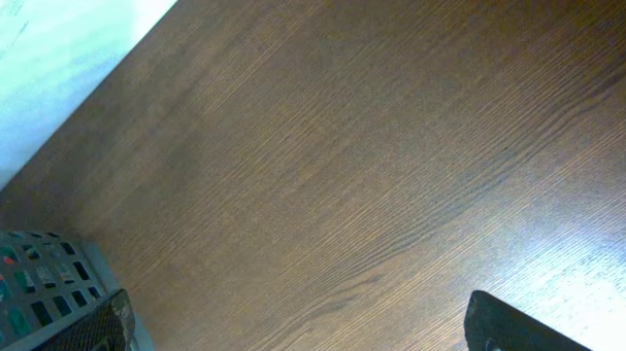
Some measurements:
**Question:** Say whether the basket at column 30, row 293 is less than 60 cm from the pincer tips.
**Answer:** yes

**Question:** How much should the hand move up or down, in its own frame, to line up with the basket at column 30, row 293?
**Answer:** down by 16.1 cm

